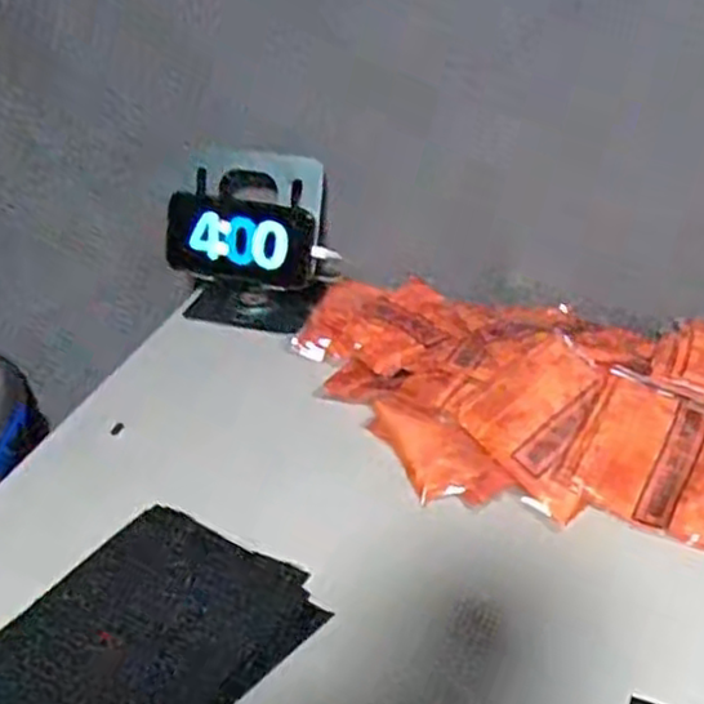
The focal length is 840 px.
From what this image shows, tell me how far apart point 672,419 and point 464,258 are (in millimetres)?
298

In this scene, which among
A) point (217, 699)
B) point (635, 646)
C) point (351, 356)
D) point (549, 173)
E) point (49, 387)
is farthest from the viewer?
point (49, 387)

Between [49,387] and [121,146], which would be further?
[49,387]

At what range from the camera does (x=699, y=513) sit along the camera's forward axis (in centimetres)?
61.0

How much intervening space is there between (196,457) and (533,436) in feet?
1.307

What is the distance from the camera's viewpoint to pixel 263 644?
538 millimetres

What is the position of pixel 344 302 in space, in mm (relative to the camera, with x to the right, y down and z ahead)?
(-7, -48, 835)

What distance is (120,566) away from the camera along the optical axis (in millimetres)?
571

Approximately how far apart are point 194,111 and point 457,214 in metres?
0.281

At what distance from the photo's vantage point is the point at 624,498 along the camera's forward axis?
2.048 ft

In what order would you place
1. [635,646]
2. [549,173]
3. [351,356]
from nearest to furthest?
1. [635,646]
2. [351,356]
3. [549,173]

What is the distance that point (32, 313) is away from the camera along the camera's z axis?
3.765 ft

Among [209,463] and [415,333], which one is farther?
[209,463]

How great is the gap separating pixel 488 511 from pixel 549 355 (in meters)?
0.153

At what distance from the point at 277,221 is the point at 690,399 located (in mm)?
412

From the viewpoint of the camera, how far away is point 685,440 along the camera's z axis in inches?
25.80

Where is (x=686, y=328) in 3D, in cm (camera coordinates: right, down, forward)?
(29.8, -2.1, 75.1)

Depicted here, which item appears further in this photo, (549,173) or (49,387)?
(49,387)

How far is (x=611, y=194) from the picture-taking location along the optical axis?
85.0cm

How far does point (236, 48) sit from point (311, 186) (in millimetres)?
147

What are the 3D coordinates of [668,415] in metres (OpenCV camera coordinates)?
(0.254, 0.052, 0.672)

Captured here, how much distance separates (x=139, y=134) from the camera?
0.837 metres

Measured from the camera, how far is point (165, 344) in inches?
33.11
